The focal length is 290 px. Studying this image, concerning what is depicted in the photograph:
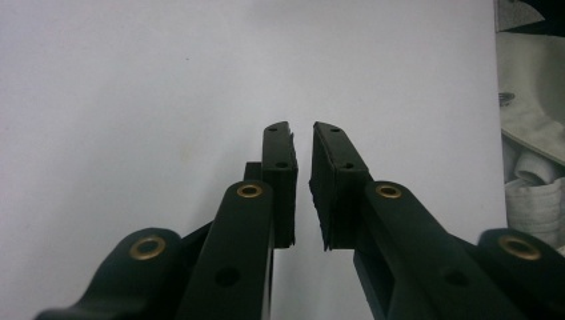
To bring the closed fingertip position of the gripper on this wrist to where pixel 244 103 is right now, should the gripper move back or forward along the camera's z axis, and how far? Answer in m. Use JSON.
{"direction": "forward", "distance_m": 0.045}

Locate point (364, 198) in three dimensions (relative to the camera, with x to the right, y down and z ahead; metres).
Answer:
(0.020, 0.009, 0.072)

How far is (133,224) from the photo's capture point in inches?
4.77

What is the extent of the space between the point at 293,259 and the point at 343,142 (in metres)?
0.063

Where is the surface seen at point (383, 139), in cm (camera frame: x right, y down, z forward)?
(5.6, -1.2, 16.0)

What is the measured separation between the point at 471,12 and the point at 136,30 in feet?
0.769

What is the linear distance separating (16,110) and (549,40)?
43.1 centimetres

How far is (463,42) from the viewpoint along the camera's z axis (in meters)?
0.203

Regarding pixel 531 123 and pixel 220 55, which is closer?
pixel 220 55

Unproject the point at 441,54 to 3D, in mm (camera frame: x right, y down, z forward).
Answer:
(108, -72, 195)

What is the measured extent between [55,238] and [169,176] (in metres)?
0.049

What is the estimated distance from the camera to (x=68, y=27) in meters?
0.149

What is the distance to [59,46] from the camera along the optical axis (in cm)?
14.5

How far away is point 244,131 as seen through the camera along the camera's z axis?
0.480ft

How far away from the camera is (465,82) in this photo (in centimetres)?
18.9

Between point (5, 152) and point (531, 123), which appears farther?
point (531, 123)

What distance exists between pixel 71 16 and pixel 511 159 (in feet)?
1.056

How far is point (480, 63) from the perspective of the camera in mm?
199

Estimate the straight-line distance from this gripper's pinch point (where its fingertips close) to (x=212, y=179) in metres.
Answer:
0.048

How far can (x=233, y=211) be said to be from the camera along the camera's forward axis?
6.5 centimetres

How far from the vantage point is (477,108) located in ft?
0.600

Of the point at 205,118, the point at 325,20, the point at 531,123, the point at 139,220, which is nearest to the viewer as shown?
the point at 139,220

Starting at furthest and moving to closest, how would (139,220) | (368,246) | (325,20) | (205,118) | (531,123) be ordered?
1. (531,123)
2. (325,20)
3. (205,118)
4. (139,220)
5. (368,246)

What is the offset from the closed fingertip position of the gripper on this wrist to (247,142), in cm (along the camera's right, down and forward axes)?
(-2.2, -0.4, 3.7)

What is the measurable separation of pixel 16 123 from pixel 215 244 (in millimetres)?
132

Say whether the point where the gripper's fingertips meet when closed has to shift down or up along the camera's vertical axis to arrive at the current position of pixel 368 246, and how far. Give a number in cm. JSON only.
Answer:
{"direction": "down", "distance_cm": 2.6}
